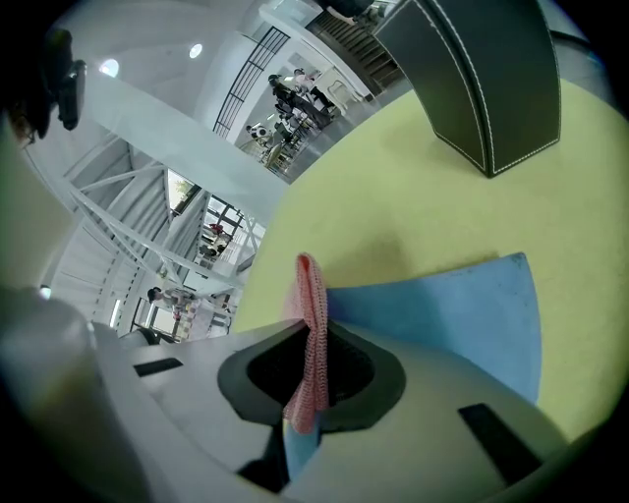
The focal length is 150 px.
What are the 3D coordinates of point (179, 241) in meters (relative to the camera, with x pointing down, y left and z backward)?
(-0.026, 0.923, -0.791)

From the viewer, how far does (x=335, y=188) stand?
218mm

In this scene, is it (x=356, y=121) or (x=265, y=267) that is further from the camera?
(x=356, y=121)

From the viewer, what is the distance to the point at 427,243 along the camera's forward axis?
3.46 inches

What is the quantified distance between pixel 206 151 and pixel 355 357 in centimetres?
102.9

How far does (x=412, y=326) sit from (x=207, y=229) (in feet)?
19.927

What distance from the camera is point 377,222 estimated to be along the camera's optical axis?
0.129m

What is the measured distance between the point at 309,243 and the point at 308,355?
0.142 metres

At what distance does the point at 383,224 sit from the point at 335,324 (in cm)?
9.1

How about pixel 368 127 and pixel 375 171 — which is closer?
pixel 375 171

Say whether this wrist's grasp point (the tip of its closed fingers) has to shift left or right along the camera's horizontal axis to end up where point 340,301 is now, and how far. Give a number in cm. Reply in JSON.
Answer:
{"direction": "right", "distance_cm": 2.5}

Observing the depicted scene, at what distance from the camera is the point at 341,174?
0.223 meters

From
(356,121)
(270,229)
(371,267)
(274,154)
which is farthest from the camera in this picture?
(356,121)

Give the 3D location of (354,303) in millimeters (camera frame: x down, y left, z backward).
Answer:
(40, -26, -97)

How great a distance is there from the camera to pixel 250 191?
31.72 inches

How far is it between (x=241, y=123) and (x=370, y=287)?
269.80 inches

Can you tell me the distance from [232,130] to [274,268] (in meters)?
6.882

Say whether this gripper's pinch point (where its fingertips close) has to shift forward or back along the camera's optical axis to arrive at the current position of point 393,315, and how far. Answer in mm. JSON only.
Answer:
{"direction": "back", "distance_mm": 33}

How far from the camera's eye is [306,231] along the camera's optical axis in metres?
0.228

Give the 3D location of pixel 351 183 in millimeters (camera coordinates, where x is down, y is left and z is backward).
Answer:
(-84, -47, -190)

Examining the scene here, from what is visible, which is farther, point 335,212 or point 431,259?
point 335,212

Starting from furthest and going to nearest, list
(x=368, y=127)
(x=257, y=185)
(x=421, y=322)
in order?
(x=257, y=185) > (x=368, y=127) > (x=421, y=322)

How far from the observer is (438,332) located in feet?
0.172

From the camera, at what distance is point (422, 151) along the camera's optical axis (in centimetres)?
11.7

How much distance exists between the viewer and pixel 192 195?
181.73 inches

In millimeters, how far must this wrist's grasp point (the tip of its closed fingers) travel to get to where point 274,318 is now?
101

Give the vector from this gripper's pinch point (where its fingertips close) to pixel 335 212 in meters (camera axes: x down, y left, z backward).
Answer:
(-0.095, -0.032, -0.082)
